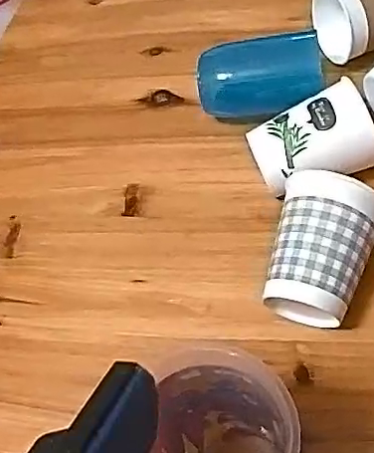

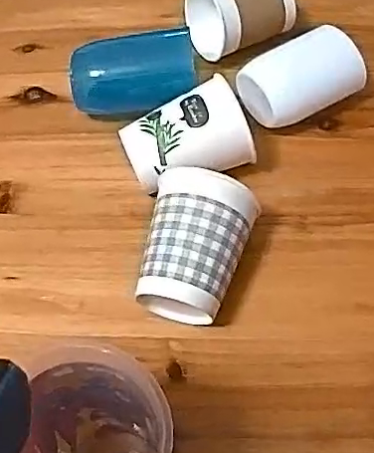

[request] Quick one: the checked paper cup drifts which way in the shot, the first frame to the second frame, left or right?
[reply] Left
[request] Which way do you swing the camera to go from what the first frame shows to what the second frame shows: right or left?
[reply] Right
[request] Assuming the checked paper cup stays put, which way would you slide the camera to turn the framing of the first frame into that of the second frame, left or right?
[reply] Right
